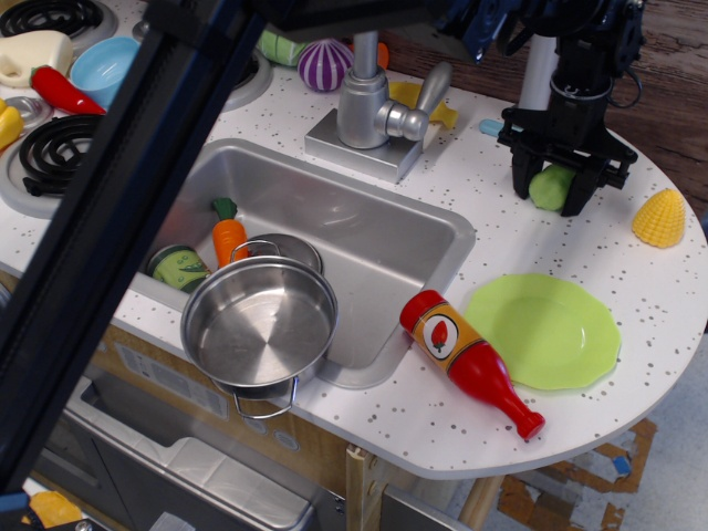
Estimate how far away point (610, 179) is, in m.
0.485
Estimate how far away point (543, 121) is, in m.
0.498
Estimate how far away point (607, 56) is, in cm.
42.8
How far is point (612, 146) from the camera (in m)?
0.478
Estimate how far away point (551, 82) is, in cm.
45.6
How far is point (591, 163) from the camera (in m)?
0.485
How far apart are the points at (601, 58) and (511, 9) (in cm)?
14.9
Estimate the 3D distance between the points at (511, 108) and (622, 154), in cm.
8.8
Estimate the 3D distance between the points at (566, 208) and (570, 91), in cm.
10.2
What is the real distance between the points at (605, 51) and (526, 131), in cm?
9.7
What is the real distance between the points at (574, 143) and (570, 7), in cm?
14.9
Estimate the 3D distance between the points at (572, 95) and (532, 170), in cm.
9.5
